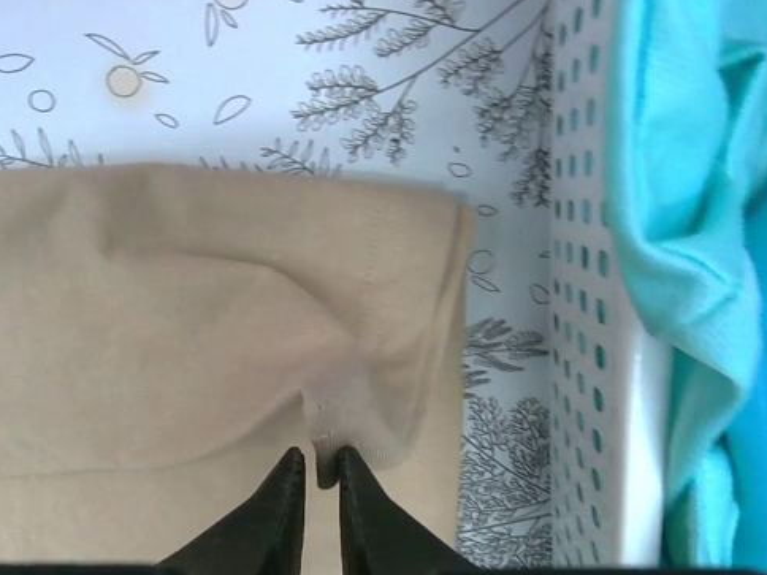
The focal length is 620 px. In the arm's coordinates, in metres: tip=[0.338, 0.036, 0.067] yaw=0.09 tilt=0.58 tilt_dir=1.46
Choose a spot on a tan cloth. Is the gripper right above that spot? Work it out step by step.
Tan cloth: at (43, 341)
Spot straight below the gripper: (305, 403)
Error right in the picture ≈ -0.078 m
Error up in the picture ≈ 0.018 m
Picture right, in the arm's axes = (cos(yaw), sin(yaw)) = (cos(0.09), sin(0.09)) = (0.996, 0.090)
Picture up, in the arm's axes = (-sin(yaw), cos(yaw)) = (-0.090, 0.996)
Move = error right * picture right + error up * picture up = -0.078 * (0.996, 0.090) + 0.018 * (-0.090, 0.996) = (-0.079, 0.011) m
Goal = tip + move = (0.338, 0.036) + (-0.079, 0.011) = (0.259, 0.047) m
Length of the move = sqrt((-0.079)^2 + 0.011^2) = 0.080 m
Lined up (within 0.02 m)? 0.080 >= 0.02, so no
